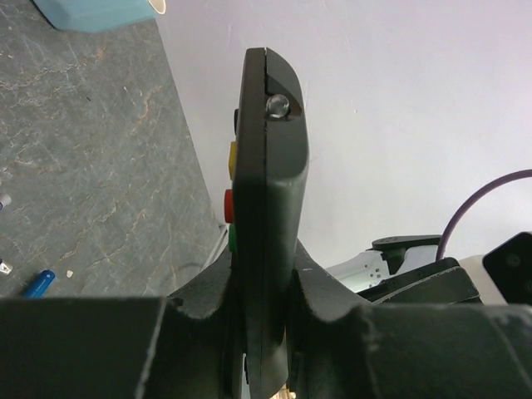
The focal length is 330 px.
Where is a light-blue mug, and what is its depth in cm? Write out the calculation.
Location: (86, 16)
Edge pixels: (45, 16), (155, 16)
Size in the image = 155 - 45 = 110 px
Physical size ≈ 10.7 cm
Distance from the camera = focal length × physical size / size in the image = 330 × 10.7 / 110 = 32.1 cm
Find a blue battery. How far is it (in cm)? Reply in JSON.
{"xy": [37, 287], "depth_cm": 24.4}
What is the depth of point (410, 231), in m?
0.80
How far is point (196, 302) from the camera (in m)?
0.07
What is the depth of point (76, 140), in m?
0.34
